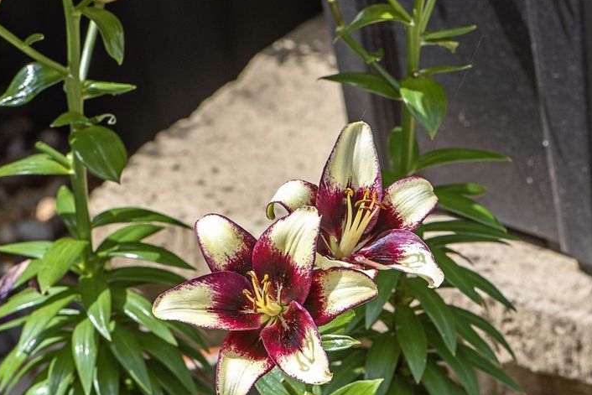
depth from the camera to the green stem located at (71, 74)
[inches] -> It's roughly 56 in from the lens.
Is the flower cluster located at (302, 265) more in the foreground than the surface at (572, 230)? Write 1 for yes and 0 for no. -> 1
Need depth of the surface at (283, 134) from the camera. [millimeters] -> Roughly 2038 mm from the viewpoint.
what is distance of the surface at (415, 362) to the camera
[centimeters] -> Its depth is about 144 cm.
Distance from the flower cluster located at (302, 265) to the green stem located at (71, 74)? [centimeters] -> approx 21 cm
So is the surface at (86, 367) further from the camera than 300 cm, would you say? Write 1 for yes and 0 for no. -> 0
